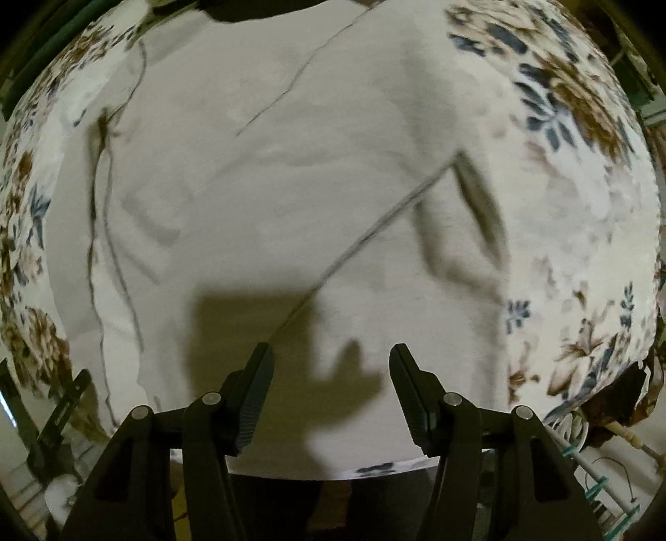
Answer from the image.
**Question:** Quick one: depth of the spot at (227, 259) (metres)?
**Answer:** 0.156 m or so.

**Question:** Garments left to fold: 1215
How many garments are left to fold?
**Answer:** There are 1215 garments left to fold.

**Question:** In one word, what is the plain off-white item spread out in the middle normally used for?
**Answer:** Wearing

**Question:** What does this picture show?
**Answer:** A plain greyish-white garment is laid out on a floral-patterned cloth surface, with a black two-fingered gripper in front of it.

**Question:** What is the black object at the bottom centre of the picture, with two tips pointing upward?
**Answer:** It is a gripper with two black fingers.

